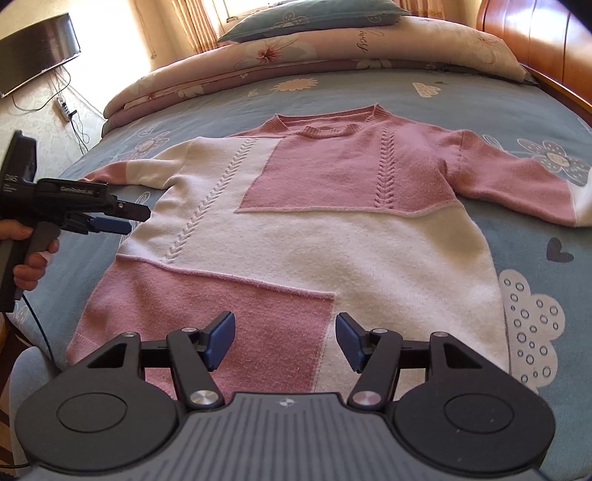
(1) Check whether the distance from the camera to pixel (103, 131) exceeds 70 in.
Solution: Nope
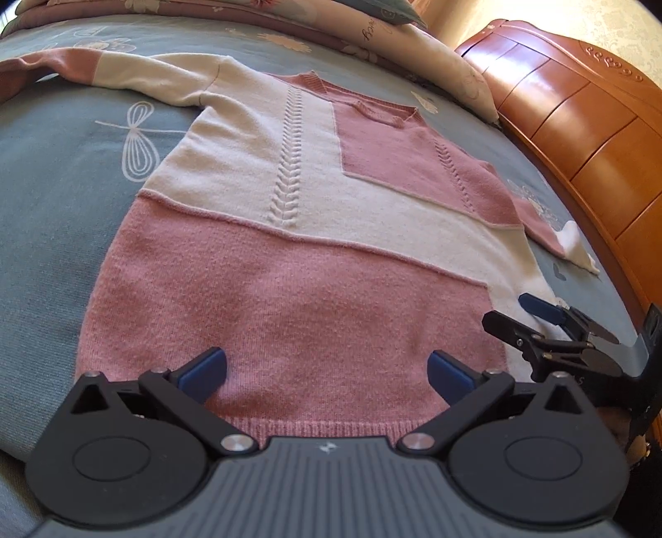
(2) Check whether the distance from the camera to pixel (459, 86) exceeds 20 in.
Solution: Yep
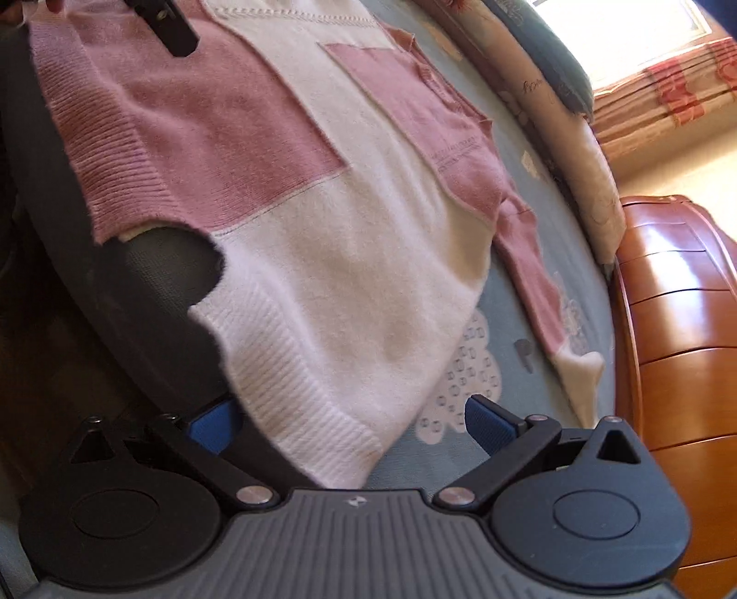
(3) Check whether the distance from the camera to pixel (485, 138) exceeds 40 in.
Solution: Nope
